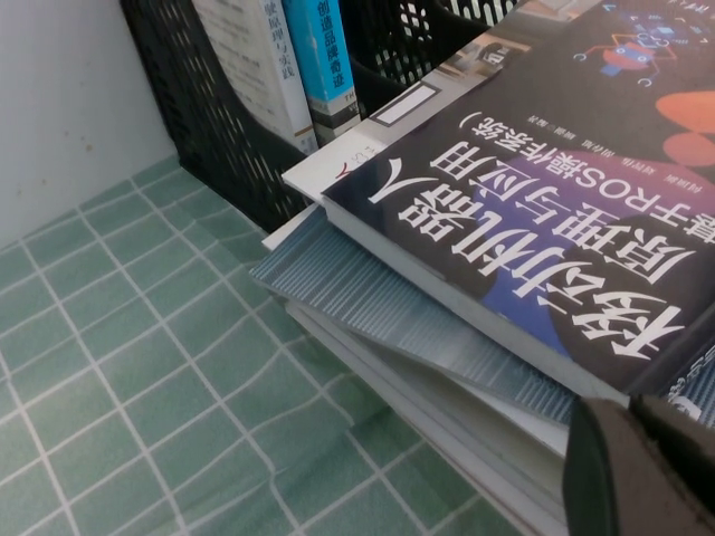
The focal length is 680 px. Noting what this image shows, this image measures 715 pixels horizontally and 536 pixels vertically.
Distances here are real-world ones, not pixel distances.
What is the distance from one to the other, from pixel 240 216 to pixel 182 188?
0.241 feet

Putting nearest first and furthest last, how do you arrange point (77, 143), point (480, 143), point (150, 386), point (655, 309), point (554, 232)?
point (655, 309) → point (554, 232) → point (480, 143) → point (150, 386) → point (77, 143)

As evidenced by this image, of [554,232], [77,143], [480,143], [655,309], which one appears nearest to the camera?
[655,309]

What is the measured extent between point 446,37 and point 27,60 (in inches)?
11.80

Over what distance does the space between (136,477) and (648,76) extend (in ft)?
1.119

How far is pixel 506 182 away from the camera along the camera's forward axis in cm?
30.5

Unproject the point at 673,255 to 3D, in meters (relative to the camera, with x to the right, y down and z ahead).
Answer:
(0.117, -0.008, 0.257)

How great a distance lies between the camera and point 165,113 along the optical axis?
56.2 centimetres

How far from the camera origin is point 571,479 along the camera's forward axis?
0.114m

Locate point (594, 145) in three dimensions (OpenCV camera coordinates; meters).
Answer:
(0.106, -0.059, 0.310)

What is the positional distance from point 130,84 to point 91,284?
0.543 ft

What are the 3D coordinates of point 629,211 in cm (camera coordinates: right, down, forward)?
(10.9, -2.6, 27.7)

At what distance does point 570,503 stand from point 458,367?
152 millimetres

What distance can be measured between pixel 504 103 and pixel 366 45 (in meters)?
0.254

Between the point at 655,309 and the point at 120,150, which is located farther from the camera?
the point at 120,150

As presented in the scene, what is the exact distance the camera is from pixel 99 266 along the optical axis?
51.6 centimetres

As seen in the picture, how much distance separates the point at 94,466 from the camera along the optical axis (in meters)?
0.389

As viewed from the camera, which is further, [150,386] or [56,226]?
[56,226]

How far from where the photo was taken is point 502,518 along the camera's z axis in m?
0.329

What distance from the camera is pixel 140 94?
557mm

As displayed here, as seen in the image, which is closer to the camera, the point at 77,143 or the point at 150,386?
the point at 150,386

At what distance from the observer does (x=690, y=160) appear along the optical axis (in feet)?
0.955

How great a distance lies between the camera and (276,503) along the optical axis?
13.73 inches
